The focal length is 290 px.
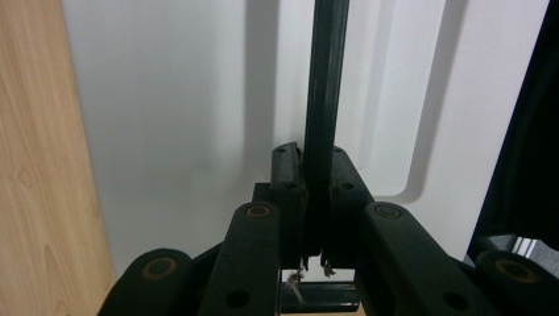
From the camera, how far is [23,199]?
0.267m

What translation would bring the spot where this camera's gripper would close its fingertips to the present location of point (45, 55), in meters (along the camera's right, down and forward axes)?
(-0.197, -0.089, 0.114)

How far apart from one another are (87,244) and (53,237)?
0.032 meters

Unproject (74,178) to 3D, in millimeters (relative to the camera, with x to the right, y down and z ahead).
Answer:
(-191, 19, 264)

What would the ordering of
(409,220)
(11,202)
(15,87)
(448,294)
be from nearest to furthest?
(448,294)
(409,220)
(15,87)
(11,202)

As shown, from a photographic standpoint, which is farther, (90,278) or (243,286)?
(90,278)

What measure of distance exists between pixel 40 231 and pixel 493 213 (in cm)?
49.7

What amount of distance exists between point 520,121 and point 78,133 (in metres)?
0.431

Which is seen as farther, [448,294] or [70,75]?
[70,75]

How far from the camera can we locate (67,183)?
265 millimetres

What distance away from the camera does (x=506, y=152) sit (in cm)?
30.8

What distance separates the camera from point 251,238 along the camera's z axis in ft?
0.211

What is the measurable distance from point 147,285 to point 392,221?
0.056 m

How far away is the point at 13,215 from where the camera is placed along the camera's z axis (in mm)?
271

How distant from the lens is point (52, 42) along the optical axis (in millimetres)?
224

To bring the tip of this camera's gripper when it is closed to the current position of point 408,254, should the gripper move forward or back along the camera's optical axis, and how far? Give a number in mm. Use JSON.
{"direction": "back", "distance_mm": 55}

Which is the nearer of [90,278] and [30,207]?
[30,207]

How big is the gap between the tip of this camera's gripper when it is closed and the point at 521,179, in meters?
0.325

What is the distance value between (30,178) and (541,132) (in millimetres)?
497

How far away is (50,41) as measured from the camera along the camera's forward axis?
22.4cm

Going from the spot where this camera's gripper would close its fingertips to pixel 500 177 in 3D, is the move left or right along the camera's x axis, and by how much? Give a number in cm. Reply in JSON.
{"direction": "right", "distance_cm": 24.0}

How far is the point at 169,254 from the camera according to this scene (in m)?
0.061

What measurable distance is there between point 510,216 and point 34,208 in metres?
0.510

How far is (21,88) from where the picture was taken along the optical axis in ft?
0.768

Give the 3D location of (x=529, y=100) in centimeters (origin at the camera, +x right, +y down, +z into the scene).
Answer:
(25.4, -5.9, 28.8)

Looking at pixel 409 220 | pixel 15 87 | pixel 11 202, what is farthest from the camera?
pixel 11 202

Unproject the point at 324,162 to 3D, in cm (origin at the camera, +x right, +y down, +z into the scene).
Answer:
(1.4, 0.1, 8.6)
